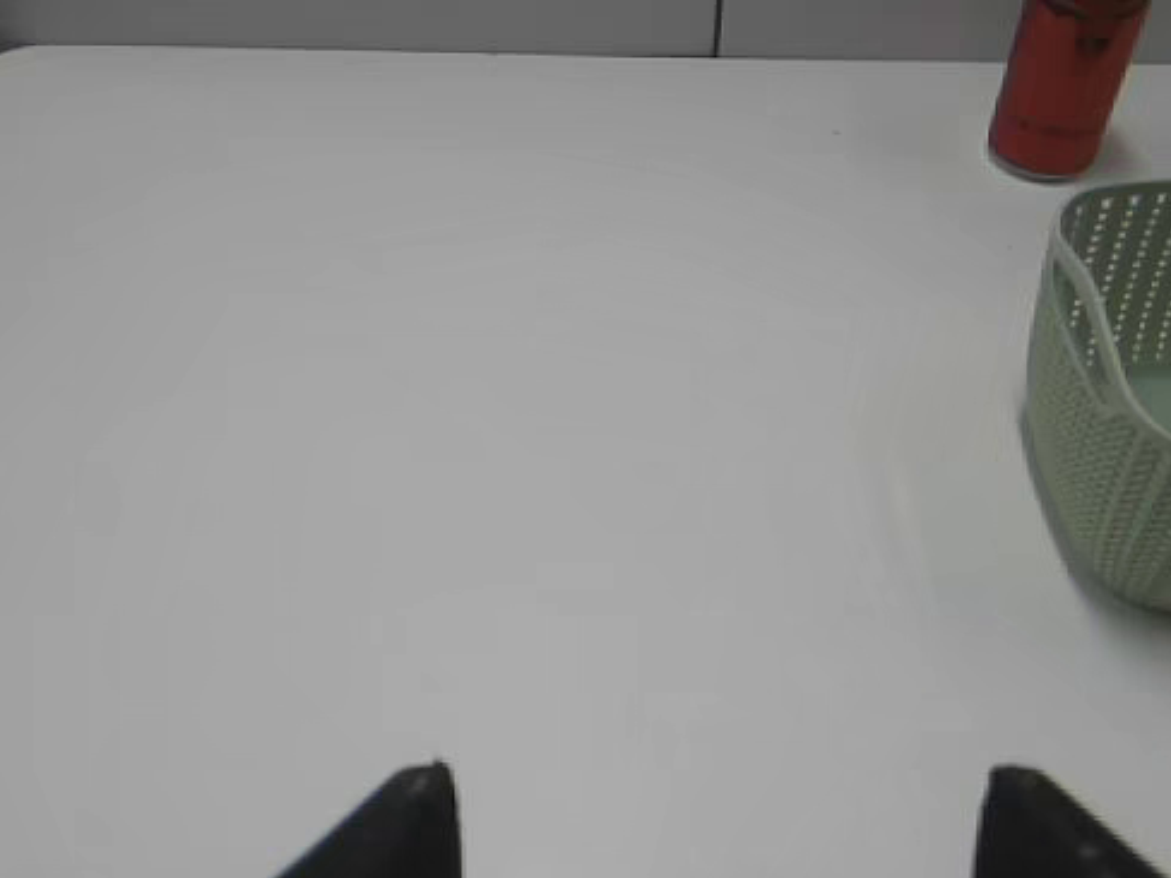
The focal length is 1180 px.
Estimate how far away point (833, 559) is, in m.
0.440
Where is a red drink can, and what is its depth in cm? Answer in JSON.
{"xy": [1068, 82], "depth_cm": 56.4}
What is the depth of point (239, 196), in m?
0.575
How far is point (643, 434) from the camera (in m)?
0.480
